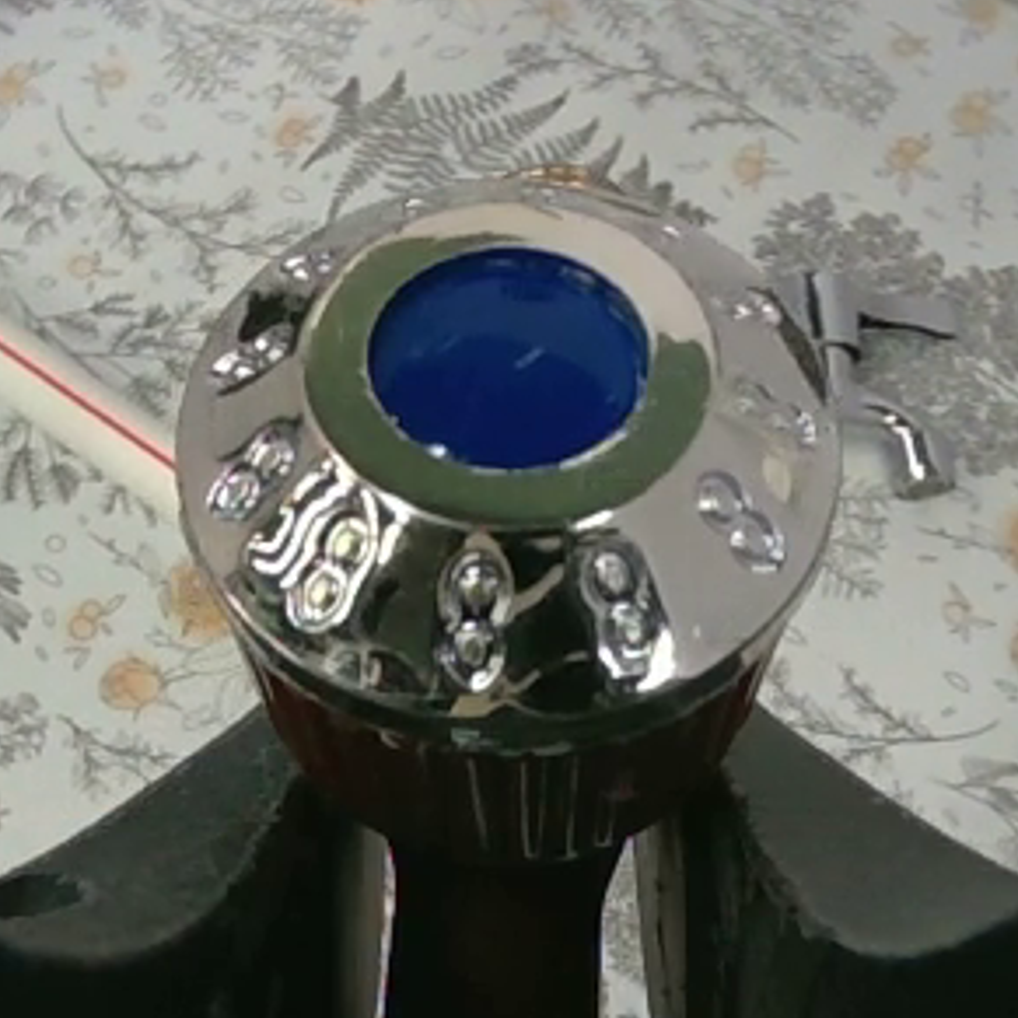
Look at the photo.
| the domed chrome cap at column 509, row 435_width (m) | 0.038 |
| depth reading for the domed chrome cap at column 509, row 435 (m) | 0.076 |
